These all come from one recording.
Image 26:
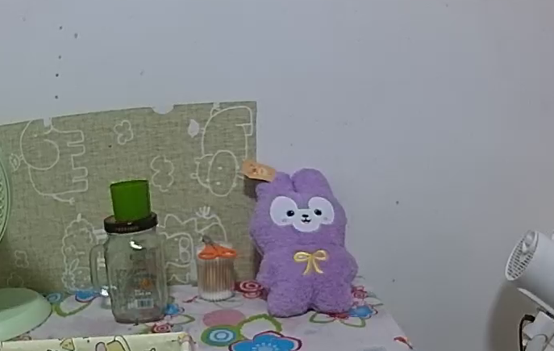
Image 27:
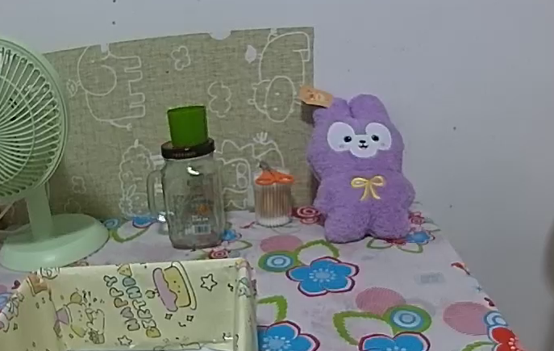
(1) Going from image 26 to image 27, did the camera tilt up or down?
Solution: down
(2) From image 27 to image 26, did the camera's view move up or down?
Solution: up
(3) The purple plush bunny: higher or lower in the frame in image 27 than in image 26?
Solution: higher
